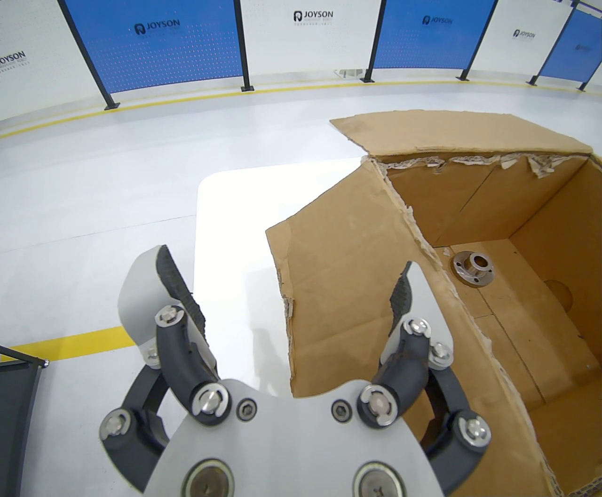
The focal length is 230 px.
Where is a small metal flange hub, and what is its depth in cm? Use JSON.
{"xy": [473, 268], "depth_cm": 29.7}
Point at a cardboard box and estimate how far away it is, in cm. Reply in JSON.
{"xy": [504, 187], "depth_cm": 25.3}
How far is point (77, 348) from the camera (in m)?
0.855
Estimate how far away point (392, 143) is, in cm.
21.1
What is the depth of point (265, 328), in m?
0.264
